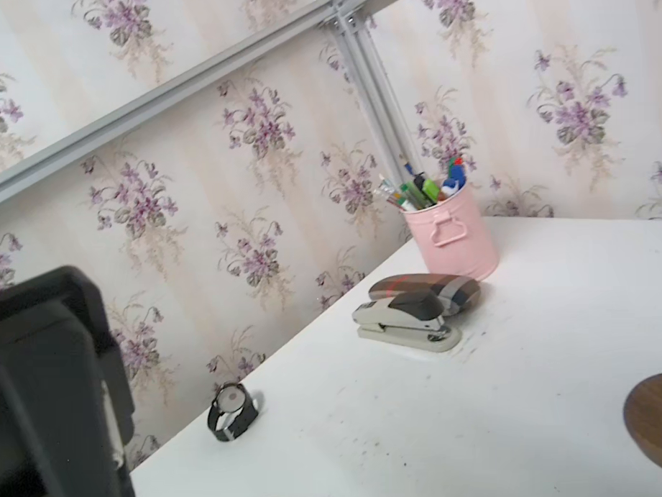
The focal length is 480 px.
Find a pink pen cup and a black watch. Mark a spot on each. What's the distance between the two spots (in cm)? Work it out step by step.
Pink pen cup: at (450, 231), depth ≈ 60.2 cm
Black watch: at (234, 411), depth ≈ 61.9 cm
Offset across the image ≈ 34.4 cm
Depth offset = 61.9 − 60.2 = 1.7 cm
Total distance = √(offset across the image² + depth offset²) = √(34.4² + 1.7²) = 34.4 cm
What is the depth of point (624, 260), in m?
0.523
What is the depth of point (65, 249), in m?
0.672
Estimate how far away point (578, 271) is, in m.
0.547
